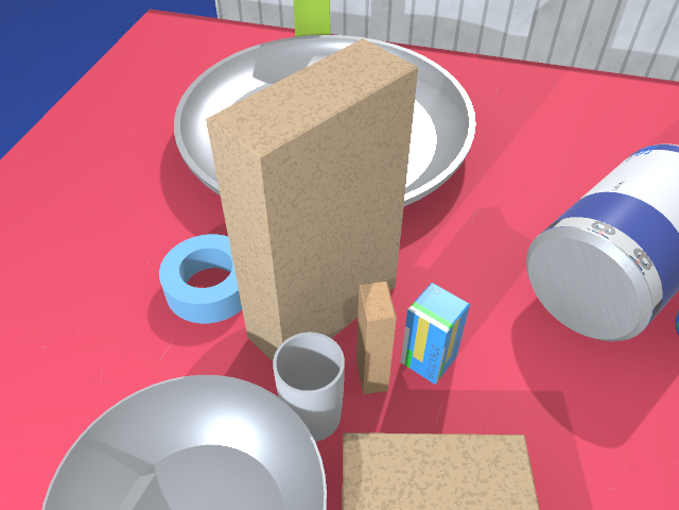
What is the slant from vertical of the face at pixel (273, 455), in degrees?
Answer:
42
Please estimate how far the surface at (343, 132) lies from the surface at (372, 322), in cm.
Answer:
8.9
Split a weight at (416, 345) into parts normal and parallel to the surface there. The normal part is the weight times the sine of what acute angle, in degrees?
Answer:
0
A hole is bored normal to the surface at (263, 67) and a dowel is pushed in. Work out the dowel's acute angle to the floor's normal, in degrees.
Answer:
35
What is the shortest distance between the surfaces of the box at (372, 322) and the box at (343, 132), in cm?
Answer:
2.0
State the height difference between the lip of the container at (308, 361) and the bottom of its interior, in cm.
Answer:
5.0
